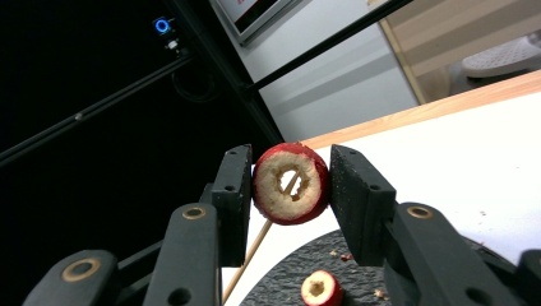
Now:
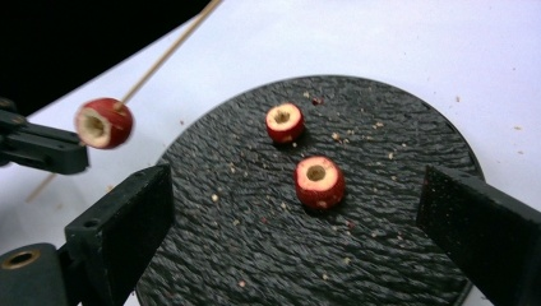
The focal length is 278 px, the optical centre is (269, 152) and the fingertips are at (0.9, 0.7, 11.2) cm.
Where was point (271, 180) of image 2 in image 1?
out of view
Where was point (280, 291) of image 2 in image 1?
out of view
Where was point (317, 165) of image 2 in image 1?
out of view
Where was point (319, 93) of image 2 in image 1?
[345, 248]
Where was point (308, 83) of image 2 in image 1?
[331, 239]
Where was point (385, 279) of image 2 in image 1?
out of view
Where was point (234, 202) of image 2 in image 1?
out of view
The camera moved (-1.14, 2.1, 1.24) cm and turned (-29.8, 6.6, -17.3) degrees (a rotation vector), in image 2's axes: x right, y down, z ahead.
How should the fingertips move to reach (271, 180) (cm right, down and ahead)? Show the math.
In image 1: out of view, so can't triangulate
Depth: about 19.1 cm
Right of the camera = (x - centre x) * depth / focal length = (271 - 269) * 19.1 / 278 = 0.1 cm
Down from the camera = (y - centre y) * depth / focal length = (180 - 152) * 19.1 / 278 = 1.9 cm
Offset = (right, down, depth) - fingertips = (0.1, 1.9, 19.1) - (0.9, 0.7, 11.2) = (-0.8, 1.2, 7.9) cm
If I closed now, would that point be between the fingertips? no
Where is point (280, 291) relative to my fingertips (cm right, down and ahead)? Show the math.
In image 1: out of view, so can't triangulate
Depth: about 13.7 cm
Right of the camera = (x - centre x) * depth / focal length = (280 - 269) * 13.7 / 278 = 0.5 cm
Down from the camera = (y - centre y) * depth / focal length = (291 - 152) * 13.7 / 278 = 6.8 cm
Offset = (right, down, depth) - fingertips = (0.5, 6.8, 13.7) - (0.9, 0.7, 11.2) = (-0.4, 6.1, 2.5) cm
If I closed now, would that point be between the fingertips? no
